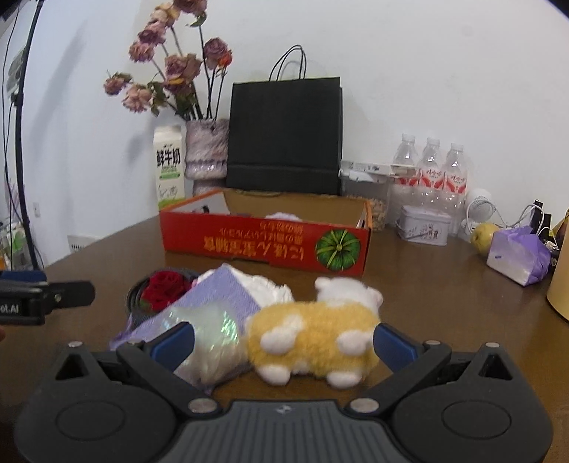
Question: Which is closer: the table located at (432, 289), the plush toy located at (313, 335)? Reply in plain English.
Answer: Between the plush toy located at (313, 335) and the table located at (432, 289), the nearer to the camera turns out to be the plush toy.

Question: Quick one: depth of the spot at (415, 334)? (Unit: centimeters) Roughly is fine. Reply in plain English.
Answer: The z-distance from the camera to the spot at (415, 334) is 24 cm.

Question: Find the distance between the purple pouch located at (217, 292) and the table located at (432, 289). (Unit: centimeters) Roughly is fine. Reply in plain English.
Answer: The straight-line distance between the purple pouch located at (217, 292) and the table located at (432, 289) is 28 cm.

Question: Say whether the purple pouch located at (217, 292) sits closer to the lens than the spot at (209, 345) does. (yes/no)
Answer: No

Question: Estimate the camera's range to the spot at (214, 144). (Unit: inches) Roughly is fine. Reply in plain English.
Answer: The spot at (214, 144) appears at a camera distance of 24 in.

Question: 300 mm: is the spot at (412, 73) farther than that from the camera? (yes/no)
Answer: Yes

